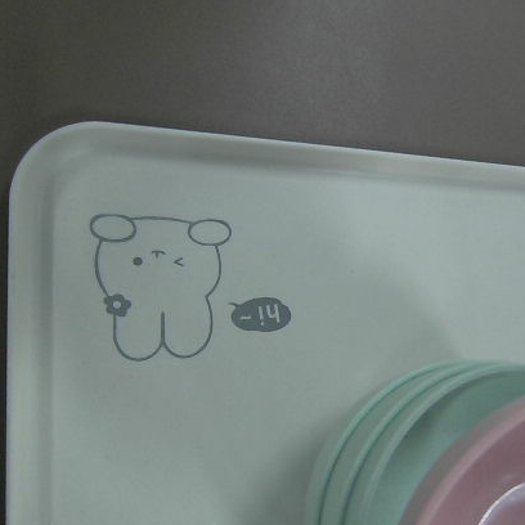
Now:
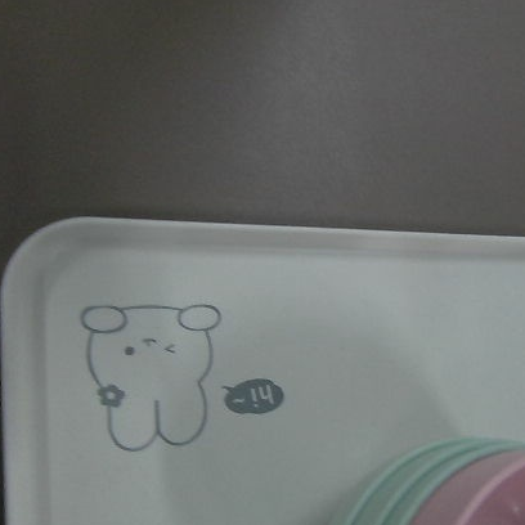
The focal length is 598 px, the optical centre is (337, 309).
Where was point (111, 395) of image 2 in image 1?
[117, 304]
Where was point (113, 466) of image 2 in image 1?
[120, 374]
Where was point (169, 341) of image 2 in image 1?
[178, 254]
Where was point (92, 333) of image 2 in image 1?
[100, 242]
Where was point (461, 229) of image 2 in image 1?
[479, 158]
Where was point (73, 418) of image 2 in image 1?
[81, 325]
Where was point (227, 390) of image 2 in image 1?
[234, 306]
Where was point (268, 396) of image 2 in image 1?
[275, 315]
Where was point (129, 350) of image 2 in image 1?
[137, 260]
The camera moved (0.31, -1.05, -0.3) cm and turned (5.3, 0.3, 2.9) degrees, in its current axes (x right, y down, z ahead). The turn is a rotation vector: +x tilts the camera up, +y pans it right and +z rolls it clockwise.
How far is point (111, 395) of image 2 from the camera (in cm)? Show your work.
Match in image 1: (117, 304)
Lens distortion: small
With the camera's turn undone = (117, 304) rotated by (-5.3, -0.3, -2.9) degrees = (114, 371)
Shift in y = 371 - 395 = -24 px
Pixels from centre = 371 - 309 = 62 px
Depth = (focal length * move down - pixels from centre * move ahead) / shift = (598 * (-1.05) - 62 * (-0.3)) / (-24) = (-627.9 - (-18.6)) / (-24) = -609.3 / (-24) = 25.4 cm
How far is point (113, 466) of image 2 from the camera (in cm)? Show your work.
Match in image 1: (120, 374)
Lens distortion: small
With the camera's turn undone = (120, 374) rotated by (-5.3, -0.3, -2.9) degrees = (118, 442)
Shift in y = 442 - 466 = -24 px
Pixels from centre = 442 - 309 = 133 px
Depth = (focal length * move down - pixels from centre * move ahead) / shift = (598 * (-1.05) - 133 * (-0.3)) / (-24) = (-627.9 - (-39.9)) / (-24) = -588 / (-24) = 24.5 cm
